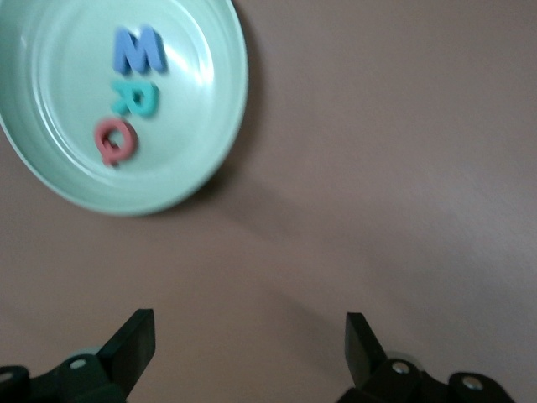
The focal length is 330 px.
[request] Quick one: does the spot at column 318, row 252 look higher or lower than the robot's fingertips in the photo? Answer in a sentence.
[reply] The spot at column 318, row 252 is higher in the photo.
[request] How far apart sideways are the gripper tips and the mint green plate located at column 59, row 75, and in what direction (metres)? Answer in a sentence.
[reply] In the left-right direction, the mint green plate located at column 59, row 75 is displaced from the claw by 0.157 metres left.
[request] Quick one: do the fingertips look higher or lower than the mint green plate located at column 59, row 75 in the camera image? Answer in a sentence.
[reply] The fingertips are lower in the camera image.
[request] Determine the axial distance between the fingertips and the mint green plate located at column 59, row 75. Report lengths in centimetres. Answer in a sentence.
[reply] Projected onto the approach axis, the distance from the fingertips to the mint green plate located at column 59, row 75 comes to 10.4 centimetres.
